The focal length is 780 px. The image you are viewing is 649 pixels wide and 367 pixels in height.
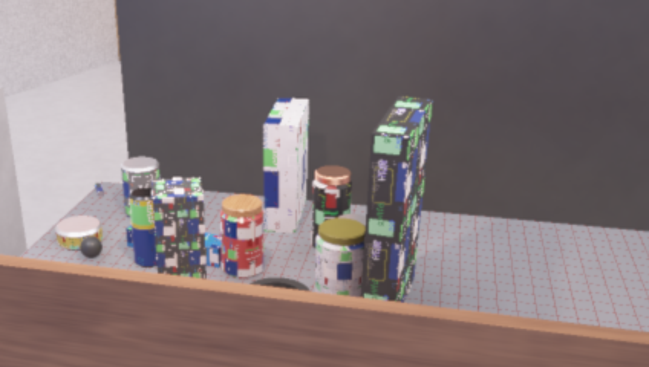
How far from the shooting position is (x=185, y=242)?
1135mm

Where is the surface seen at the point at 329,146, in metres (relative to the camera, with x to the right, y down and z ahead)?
(0.011, -0.083, 1.772)

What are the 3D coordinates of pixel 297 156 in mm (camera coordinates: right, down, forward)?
(-49, -48, 1427)

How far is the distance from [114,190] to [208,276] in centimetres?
44.2

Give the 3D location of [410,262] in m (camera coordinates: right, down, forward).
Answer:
(0.137, 0.127, 1.259)

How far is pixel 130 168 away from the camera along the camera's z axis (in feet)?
4.815

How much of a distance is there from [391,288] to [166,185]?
0.363 metres

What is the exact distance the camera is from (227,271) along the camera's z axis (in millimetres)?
1311

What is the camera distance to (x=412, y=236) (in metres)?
1.229

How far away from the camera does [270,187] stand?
144.8 centimetres

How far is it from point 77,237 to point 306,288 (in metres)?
0.442

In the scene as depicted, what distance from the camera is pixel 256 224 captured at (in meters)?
1.280

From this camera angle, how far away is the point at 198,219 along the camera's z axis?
1125 mm

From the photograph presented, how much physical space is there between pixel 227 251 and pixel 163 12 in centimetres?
67.4

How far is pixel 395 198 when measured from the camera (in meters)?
1.088

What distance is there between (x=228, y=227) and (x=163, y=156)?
24.79 inches

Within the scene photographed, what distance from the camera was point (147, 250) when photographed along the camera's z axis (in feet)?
4.316
